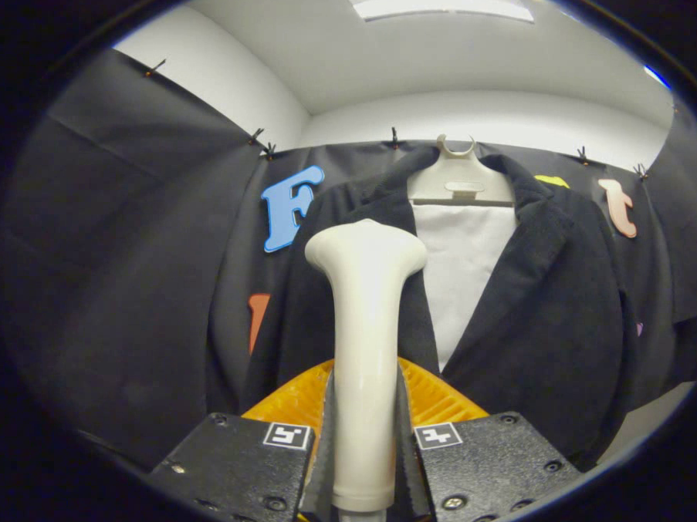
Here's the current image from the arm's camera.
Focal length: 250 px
Operator: How far does the steamer at x=365, y=327 lie from the point of view of this shot?
A: 12.3 centimetres
B: 17.4 centimetres
C: 8.6 centimetres
Robot: A
Operator: How far does the jacket at x=533, y=304 lie from the point of view of this shot?
A: 16.5 centimetres
B: 30.6 centimetres
Robot: A
Operator: How far does the spot at pixel x=193, y=337 lie from the point of view of this shot?
A: 62.1 centimetres
B: 109.0 centimetres
Robot: A
Operator: How far does the spot at pixel x=412, y=382 lie from the point of view of this shot?
A: 22.4 centimetres
B: 10.7 centimetres
Robot: B
